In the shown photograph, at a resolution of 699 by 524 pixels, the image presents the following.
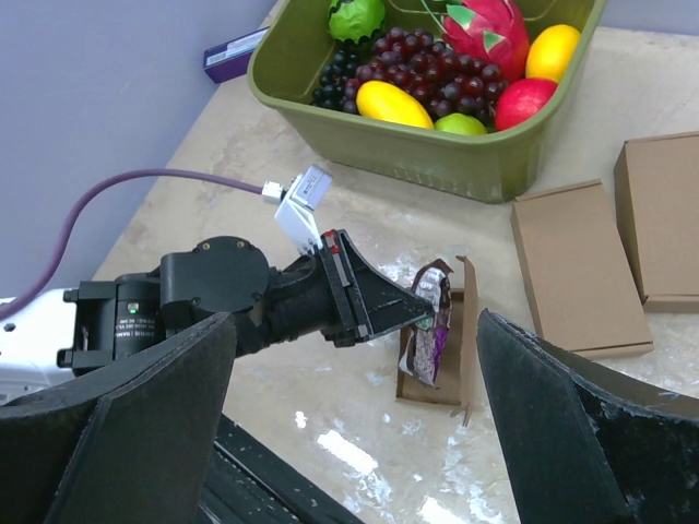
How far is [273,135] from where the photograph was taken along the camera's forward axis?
72.0cm

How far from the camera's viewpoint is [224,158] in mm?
742

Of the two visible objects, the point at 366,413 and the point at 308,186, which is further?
the point at 366,413

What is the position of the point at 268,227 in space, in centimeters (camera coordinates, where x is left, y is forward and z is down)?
(13.7, 65.6, -6.3)

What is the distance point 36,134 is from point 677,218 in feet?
2.738

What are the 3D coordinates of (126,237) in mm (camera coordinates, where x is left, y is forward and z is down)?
(414, 762, -56)

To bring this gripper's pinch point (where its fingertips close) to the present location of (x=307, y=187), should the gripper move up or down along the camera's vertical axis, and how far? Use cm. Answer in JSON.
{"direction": "up", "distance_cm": 8.8}

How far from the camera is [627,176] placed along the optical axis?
450 mm

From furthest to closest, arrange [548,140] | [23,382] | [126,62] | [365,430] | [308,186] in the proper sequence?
[126,62], [365,430], [548,140], [308,186], [23,382]

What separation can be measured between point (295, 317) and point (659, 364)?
14.33 inches

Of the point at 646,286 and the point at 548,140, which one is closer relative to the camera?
the point at 646,286

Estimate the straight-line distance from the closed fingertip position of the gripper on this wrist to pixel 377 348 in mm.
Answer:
390

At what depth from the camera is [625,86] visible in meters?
0.537

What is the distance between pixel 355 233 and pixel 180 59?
48.6 centimetres

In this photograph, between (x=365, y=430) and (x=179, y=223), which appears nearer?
(x=365, y=430)

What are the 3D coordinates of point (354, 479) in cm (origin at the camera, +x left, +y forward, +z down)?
(0.4, 48.6, 24.0)

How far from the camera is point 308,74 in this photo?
2.067 ft

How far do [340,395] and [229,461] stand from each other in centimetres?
16.9

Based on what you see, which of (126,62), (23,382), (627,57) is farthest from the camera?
(126,62)

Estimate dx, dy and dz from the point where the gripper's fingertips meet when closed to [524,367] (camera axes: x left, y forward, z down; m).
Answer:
(-0.043, -0.044, 0.006)

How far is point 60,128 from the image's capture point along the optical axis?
0.653 metres

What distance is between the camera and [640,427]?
0.205 ft

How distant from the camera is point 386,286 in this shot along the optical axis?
0.393 metres

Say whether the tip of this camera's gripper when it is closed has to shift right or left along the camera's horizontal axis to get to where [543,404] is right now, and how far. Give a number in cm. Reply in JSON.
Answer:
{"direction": "right", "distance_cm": 4.3}

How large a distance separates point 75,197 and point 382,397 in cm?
60.1

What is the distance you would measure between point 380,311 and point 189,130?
0.627 meters

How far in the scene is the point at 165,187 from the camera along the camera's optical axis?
0.771 meters
